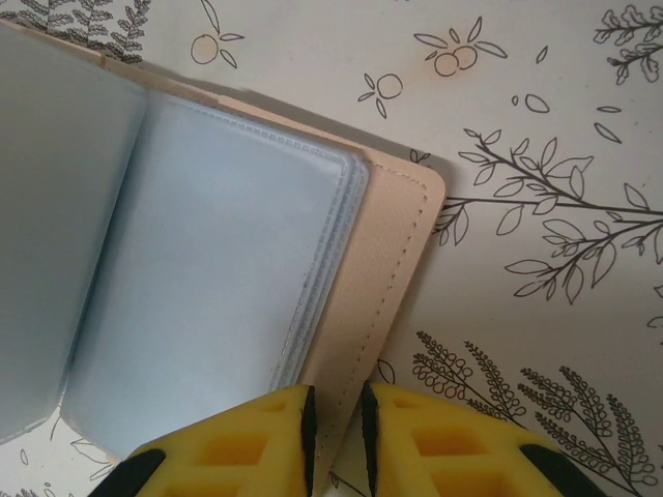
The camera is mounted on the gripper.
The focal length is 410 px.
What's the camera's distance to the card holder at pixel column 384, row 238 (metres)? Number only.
0.088
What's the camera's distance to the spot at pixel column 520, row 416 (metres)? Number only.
0.083
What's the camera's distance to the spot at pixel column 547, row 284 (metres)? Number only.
0.081
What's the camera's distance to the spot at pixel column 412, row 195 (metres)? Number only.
0.087
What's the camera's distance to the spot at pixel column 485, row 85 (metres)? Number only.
0.084
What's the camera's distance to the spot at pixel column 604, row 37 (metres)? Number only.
0.076
